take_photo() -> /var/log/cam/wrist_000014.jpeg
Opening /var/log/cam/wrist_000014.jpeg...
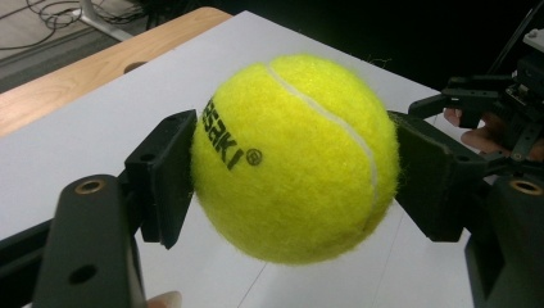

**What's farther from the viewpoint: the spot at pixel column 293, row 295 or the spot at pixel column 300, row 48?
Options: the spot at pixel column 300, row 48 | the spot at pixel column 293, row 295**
the spot at pixel column 300, row 48

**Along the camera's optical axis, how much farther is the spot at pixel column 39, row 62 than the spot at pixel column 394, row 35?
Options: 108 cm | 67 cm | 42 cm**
42 cm

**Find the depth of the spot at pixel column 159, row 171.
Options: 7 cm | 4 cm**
7 cm

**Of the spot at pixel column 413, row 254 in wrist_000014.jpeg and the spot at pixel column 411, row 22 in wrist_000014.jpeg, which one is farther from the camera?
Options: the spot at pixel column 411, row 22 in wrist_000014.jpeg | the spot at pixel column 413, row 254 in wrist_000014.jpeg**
the spot at pixel column 411, row 22 in wrist_000014.jpeg

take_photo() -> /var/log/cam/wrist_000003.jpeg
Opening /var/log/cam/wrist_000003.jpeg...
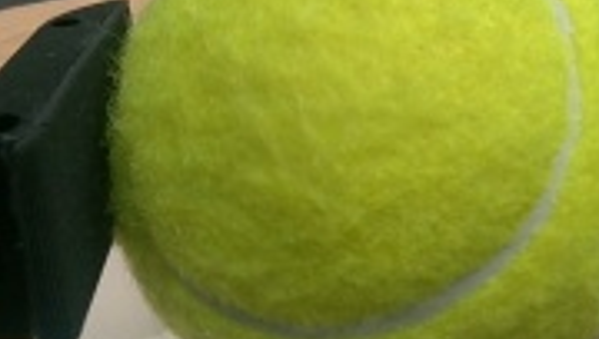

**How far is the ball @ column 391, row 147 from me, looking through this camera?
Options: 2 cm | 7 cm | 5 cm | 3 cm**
7 cm

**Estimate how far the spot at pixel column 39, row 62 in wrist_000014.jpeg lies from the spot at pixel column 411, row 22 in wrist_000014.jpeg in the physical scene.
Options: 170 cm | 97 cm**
170 cm

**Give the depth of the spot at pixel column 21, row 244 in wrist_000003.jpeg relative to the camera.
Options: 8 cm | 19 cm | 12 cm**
8 cm

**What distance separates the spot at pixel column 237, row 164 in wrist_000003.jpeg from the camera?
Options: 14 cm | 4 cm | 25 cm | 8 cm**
8 cm

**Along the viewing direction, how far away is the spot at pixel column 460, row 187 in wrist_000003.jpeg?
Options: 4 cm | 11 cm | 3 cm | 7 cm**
7 cm

